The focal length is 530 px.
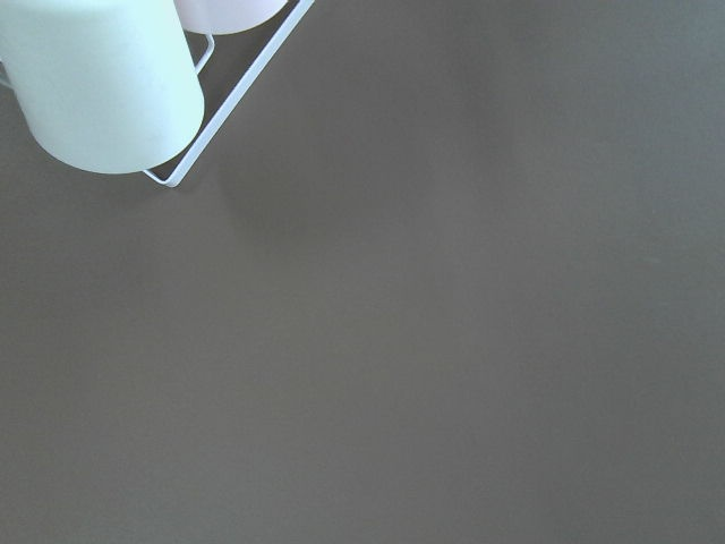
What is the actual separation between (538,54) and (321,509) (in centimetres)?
29.7

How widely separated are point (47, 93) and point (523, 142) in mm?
239

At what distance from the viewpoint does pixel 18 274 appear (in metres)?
0.319

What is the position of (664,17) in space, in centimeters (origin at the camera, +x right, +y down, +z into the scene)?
(17.3, -14.8, 30.1)

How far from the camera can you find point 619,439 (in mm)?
311

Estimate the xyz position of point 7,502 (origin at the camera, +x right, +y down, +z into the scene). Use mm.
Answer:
(-221, 141, 325)

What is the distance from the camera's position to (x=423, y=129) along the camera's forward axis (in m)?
0.308

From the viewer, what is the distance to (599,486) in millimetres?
312

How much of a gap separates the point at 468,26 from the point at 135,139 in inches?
7.75

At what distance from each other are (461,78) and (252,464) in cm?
25.9

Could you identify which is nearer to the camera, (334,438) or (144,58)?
(144,58)

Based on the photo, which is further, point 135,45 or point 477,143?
point 477,143

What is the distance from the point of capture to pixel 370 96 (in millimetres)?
307

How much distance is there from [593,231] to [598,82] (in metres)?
0.086

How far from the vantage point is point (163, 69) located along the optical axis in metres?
0.210

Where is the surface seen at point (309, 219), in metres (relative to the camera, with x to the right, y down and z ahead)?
(-0.031, -0.033, 0.311)

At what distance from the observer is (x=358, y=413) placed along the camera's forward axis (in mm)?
314

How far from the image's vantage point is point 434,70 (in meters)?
0.305

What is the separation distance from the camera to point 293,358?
0.314 m
